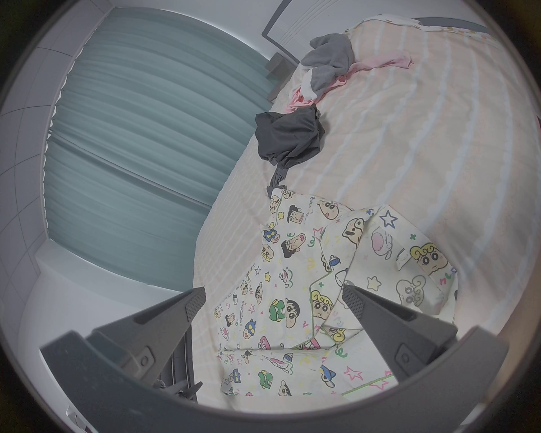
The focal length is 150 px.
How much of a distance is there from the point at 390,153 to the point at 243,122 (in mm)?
1455

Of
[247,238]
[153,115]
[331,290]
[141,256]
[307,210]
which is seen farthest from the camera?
[141,256]

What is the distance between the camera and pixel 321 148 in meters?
0.363

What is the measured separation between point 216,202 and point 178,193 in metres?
0.543

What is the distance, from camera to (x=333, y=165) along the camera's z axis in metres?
0.306

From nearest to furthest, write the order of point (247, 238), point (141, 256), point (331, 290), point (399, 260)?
point (399, 260)
point (331, 290)
point (247, 238)
point (141, 256)

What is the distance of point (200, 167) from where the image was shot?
1.351 meters

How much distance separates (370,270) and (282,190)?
0.948 feet

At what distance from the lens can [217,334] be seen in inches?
17.23

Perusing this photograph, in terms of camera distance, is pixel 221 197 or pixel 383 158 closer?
pixel 383 158

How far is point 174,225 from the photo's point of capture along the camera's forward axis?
151.7 centimetres

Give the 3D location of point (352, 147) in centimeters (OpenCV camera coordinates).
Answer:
(18.0, -15.1, 27.5)

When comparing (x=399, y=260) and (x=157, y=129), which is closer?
(x=399, y=260)

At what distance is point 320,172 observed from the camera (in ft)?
1.095

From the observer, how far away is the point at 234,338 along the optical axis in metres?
0.352

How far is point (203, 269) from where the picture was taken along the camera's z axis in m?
0.855

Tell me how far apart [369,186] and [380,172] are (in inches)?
1.23

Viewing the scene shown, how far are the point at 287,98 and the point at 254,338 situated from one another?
1.086 metres

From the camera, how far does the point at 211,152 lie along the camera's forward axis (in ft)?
4.344

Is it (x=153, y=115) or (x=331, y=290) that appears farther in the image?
(x=153, y=115)

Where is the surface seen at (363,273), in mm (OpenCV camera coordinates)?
(133, 81, 178)

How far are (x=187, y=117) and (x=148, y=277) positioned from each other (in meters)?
2.122

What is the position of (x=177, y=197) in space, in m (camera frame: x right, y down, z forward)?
(-0.988, -0.203, 1.393)
